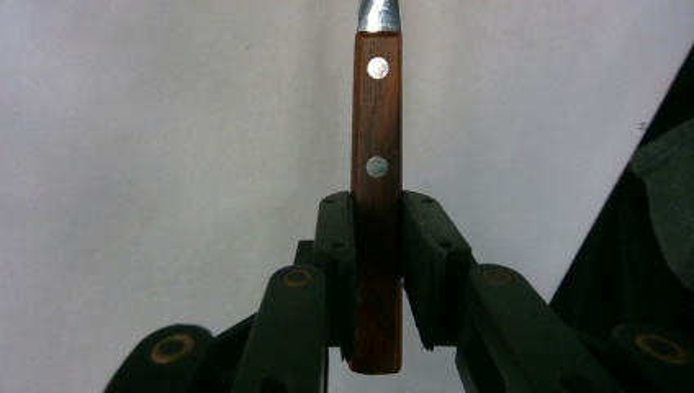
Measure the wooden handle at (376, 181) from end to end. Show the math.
Real size ≈ 8.4 cm
Opposite edges: (375, 372), (378, 33)
Apparent size = sqrt((378 - 375)^2 + (372 - 33)^2) = 339 px
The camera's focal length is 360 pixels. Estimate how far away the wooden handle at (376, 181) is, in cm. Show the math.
Depth = focal length * real size / apparent size = 360 * 8.4 / 339 = 8.9 cm
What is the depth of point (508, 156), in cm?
13.2
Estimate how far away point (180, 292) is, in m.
0.125
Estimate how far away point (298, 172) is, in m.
0.127
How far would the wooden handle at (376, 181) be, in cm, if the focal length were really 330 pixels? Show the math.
Depth = focal length * real size / apparent size = 330 * 8.4 / 339 = 8.2 cm
